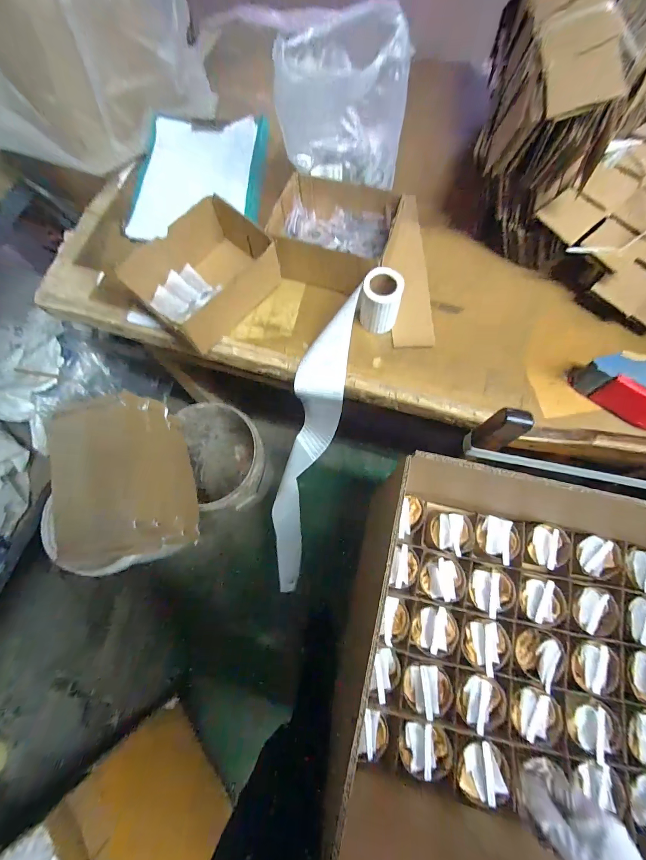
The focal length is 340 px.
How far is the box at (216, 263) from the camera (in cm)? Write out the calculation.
Endpoints: (159, 322), (256, 226)
Real size ≈ 23.2 cm
Apparent size = √((256 - 159)² + (322 - 226)²) = 136 px
Distance = focal length × real size / apparent size = 340 × 23.2 / 136 = 58.0 cm
